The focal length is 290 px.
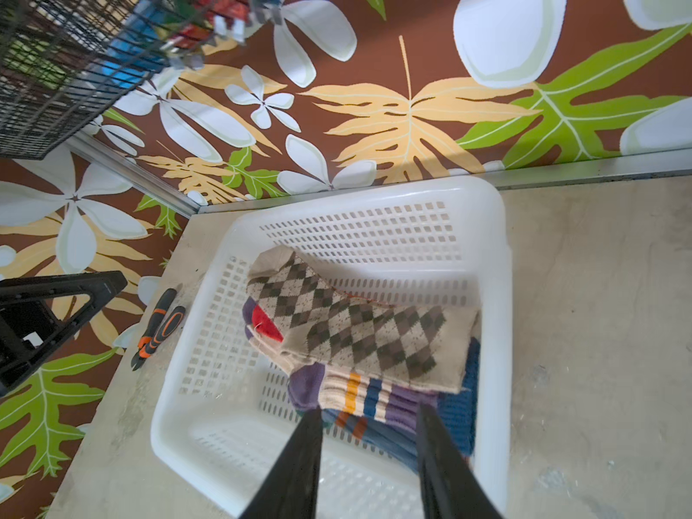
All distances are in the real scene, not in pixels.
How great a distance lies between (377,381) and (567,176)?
0.285 metres

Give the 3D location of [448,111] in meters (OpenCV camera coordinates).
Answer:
(0.112, -0.149, 0.308)

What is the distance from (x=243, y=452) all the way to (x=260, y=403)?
10.6 cm

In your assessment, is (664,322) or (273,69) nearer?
(664,322)

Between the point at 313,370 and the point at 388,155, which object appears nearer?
the point at 313,370

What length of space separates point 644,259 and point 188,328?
453 millimetres

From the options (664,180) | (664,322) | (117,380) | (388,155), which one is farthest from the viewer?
(117,380)

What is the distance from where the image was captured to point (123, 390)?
60.5 centimetres

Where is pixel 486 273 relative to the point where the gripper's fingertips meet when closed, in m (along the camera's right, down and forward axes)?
(0.092, -0.041, 0.104)

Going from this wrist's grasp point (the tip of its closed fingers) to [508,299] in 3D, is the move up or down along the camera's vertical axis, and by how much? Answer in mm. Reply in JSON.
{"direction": "up", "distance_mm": 26}

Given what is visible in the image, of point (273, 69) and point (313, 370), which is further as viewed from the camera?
point (273, 69)

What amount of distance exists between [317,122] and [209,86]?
0.145 meters

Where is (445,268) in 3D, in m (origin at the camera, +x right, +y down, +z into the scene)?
(0.111, 0.009, 0.315)

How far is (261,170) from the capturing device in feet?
1.783

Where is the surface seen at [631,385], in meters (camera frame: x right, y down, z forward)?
(0.214, 0.088, 0.203)

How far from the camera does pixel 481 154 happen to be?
1.129 feet

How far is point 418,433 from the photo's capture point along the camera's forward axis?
0.312 feet

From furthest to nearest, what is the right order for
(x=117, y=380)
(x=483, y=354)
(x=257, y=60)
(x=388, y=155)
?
(x=117, y=380)
(x=388, y=155)
(x=257, y=60)
(x=483, y=354)

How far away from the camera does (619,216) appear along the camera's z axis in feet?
0.816

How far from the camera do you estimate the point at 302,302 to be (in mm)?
342

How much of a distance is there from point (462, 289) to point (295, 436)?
257 millimetres

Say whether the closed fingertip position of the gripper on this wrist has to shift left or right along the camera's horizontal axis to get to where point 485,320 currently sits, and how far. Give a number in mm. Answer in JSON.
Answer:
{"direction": "right", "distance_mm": 85}

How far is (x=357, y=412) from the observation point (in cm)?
27.4

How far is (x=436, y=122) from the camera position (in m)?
0.326

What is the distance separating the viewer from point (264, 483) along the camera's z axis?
6.6cm

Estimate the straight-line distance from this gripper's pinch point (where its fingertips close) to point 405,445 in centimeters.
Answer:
19.7

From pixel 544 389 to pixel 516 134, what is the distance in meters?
0.240
